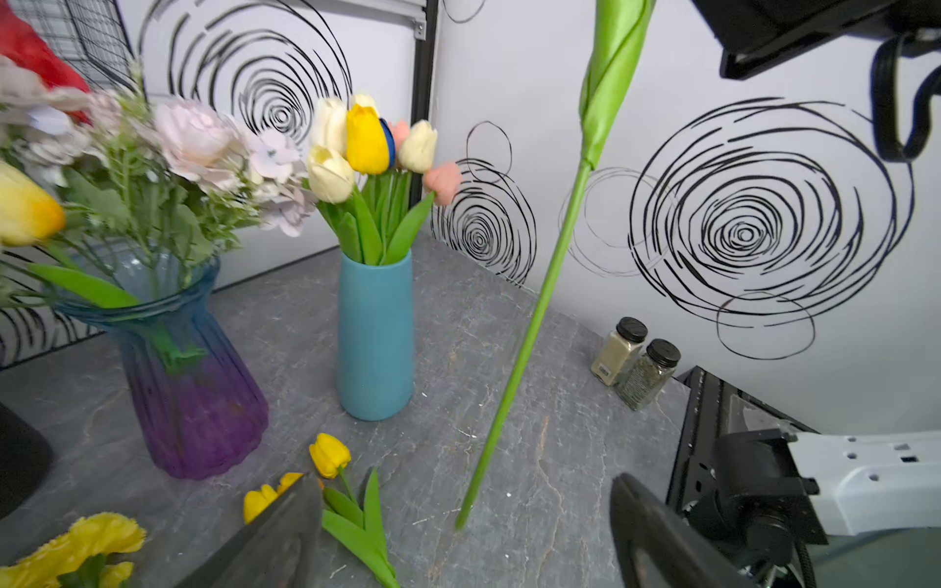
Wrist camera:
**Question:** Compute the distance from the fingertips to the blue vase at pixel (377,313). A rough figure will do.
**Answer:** Approximately 26 centimeters.

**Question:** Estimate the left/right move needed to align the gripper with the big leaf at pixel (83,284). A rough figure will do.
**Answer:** Should be 25 centimeters to the left.

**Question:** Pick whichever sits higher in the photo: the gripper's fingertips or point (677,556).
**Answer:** In the photo, the gripper's fingertips appear higher than point (677,556).

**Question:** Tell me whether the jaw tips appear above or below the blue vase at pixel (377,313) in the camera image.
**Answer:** In the camera image, the jaw tips are below the blue vase at pixel (377,313).

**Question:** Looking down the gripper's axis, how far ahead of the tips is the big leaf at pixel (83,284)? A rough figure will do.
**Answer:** Around 13 centimeters to go.

